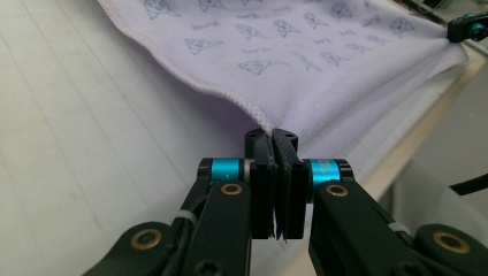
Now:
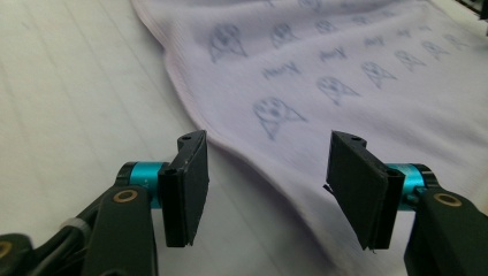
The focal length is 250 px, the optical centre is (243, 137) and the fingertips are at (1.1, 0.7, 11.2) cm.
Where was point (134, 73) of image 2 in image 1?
[82, 54]
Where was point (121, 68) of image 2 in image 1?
[70, 50]
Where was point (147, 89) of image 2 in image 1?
[95, 68]
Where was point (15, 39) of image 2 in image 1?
out of view
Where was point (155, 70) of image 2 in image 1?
[103, 52]
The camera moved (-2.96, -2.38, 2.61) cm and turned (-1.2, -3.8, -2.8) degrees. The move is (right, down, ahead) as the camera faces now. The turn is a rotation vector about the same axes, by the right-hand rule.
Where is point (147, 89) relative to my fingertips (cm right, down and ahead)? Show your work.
Match in image 1: (95, 68)
Lens distortion: small
With the camera's turn undone = (95, 68) rotated by (1.2, 3.8, 2.8) degrees = (119, 58)
Disparity in y = 58 - 89 = -31 px
Pixels from centre = 58 - 137 = -79 px
Depth = (focal length * move down - pixels from centre * move ahead) / disparity = (250 * (-2.38) - (-79) * 2.61) / (-31) = (-595 - (-206.19)) / (-31) = -388.81 / (-31) = 12.5 cm
Right of the camera = (x - centre x) * depth / focal length = (147 - 243) * 12.5 / 250 = -4.8 cm
Down from the camera = (y - centre y) * depth / focal length = (89 - 137) * 12.5 / 250 = -2.4 cm
Offset = (right, down, depth) - fingertips = (-4.8, -2.4, 12.5) - (1.1, 0.7, 11.2) = (-5.9, -3.1, 1.3) cm
Between the fingers? no
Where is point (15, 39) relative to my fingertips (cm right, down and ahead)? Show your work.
Match in image 1: out of view, so can't triangulate
Depth by eye ~ 12.9 cm
Right of the camera = (x - centre x) * depth / focal length = (15 - 243) * 12.9 / 250 = -11.8 cm
Down from the camera = (y - centre y) * depth / focal length = (39 - 137) * 12.9 / 250 = -5.1 cm
Offset = (right, down, depth) - fingertips = (-11.8, -5.1, 12.9) - (1.1, 0.7, 11.2) = (-12.9, -5.8, 1.7) cm
Between the fingers? no
